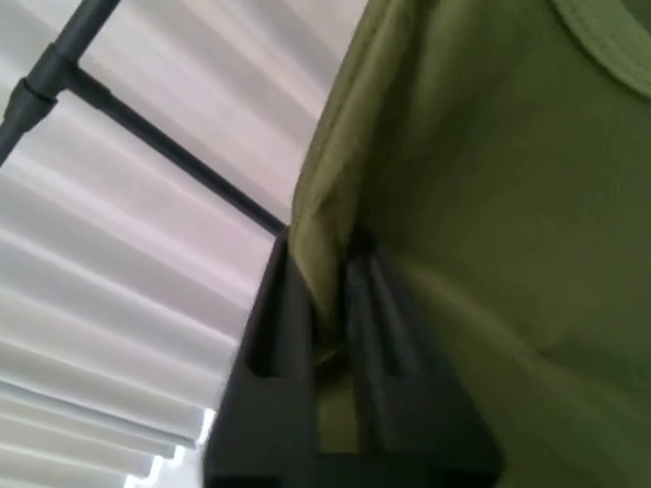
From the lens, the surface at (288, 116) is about 1.20 metres away.
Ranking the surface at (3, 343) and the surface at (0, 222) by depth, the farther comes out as the surface at (3, 343).
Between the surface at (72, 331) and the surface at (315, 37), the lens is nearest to the surface at (315, 37).
